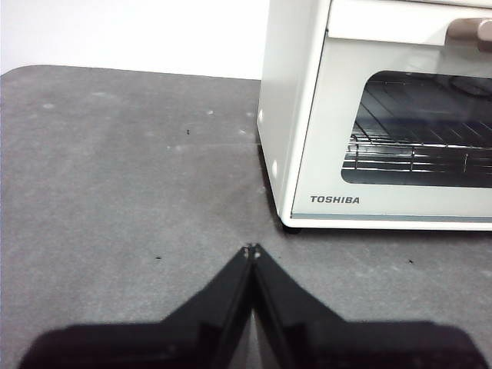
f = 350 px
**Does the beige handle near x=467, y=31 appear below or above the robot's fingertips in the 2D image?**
above

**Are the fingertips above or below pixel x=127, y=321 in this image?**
above

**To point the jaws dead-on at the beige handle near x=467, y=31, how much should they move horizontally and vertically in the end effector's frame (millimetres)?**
right: 120 mm, up: 83 mm

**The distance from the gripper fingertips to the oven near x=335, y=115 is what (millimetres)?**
roughly 144 mm

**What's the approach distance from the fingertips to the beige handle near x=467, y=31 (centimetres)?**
roughly 10.9 cm

